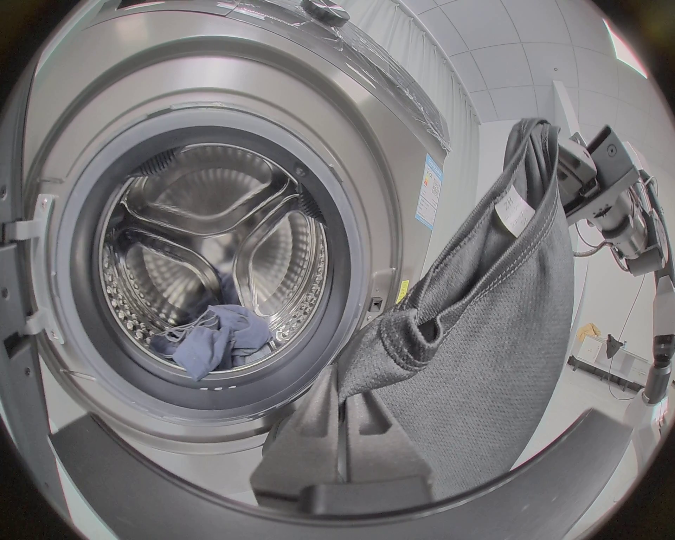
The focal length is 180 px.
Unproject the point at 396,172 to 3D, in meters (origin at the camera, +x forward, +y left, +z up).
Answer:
(0.207, -0.074, 0.123)

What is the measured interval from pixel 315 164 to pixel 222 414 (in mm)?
292

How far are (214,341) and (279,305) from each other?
0.269m

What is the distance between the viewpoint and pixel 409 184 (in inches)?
8.91

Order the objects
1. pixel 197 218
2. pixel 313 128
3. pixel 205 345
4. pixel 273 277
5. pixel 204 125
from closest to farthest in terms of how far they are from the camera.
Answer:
1. pixel 204 125
2. pixel 313 128
3. pixel 205 345
4. pixel 197 218
5. pixel 273 277

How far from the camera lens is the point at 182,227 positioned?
0.307 meters

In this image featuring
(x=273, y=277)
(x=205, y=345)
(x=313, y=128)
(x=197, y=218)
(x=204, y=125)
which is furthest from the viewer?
(x=273, y=277)

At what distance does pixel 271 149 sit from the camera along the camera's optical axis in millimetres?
139

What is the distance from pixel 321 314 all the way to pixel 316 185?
0.583 feet

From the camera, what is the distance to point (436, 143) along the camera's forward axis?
0.238 metres

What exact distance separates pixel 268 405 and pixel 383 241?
0.257 metres

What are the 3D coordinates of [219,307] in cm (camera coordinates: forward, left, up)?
(32.6, 23.9, -7.6)

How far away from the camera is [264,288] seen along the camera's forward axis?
1.519 feet

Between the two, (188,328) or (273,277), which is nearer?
(188,328)

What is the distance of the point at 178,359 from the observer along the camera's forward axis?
0.186 meters

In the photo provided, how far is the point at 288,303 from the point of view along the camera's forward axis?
0.517 m

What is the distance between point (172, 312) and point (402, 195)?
1.773 ft

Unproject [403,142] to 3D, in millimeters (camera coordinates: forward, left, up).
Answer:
(201, -87, 166)

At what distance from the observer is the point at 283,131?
0.128 m

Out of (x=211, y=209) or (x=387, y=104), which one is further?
(x=211, y=209)

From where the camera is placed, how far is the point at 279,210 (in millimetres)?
424

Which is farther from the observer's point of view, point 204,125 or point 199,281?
point 199,281

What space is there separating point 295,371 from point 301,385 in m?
0.023
